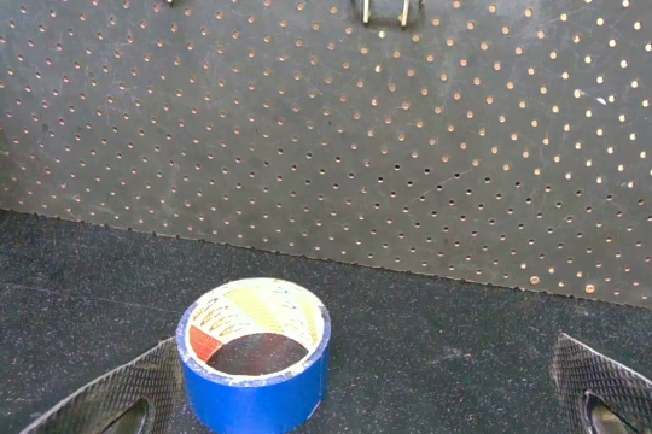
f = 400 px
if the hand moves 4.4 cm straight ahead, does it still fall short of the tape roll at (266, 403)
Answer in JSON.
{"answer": true}

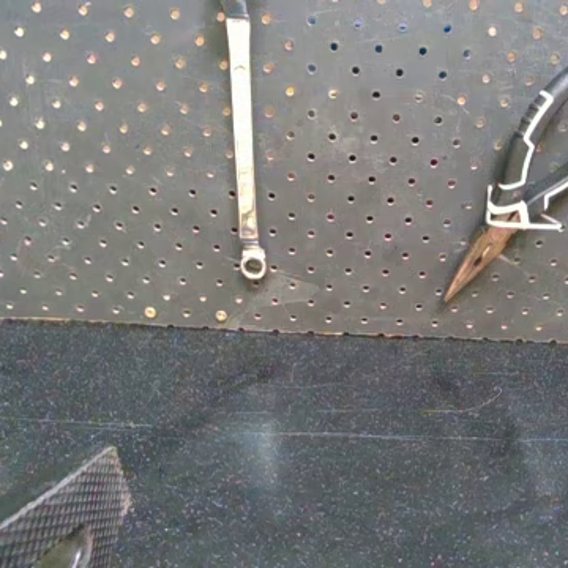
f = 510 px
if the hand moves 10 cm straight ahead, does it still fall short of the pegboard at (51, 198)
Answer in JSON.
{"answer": true}

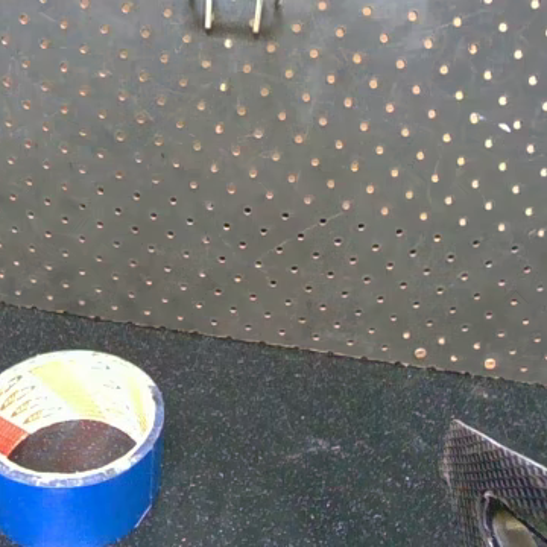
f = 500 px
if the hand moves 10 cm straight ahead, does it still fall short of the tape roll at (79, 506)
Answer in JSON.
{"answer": false}

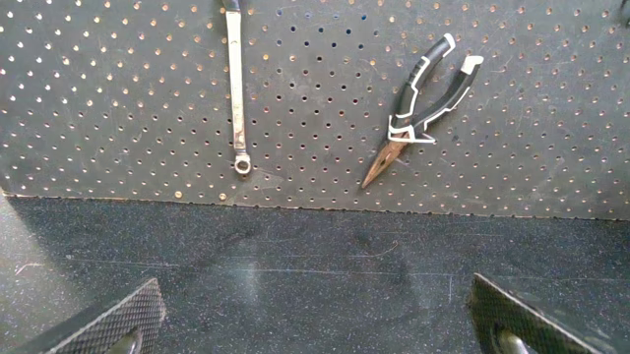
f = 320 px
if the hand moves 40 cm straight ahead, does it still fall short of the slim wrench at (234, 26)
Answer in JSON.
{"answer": false}

